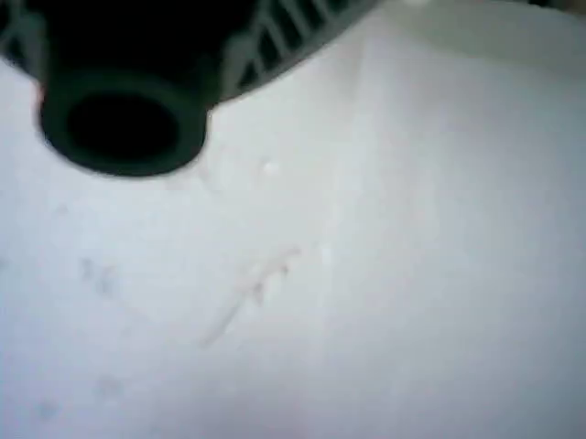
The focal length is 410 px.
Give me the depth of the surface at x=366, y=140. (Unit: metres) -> Around 0.213m.
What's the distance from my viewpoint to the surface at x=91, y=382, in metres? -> It's roughly 0.236m from the lens.
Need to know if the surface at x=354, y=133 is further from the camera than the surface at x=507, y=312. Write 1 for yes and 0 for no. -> 0
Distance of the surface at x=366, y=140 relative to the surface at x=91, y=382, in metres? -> It comes to 0.203m.
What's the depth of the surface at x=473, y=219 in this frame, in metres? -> Estimated at 0.228m.
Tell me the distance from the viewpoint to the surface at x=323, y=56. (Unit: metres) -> It's 0.201m away.
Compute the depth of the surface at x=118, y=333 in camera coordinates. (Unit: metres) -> Roughly 0.229m from the viewpoint.
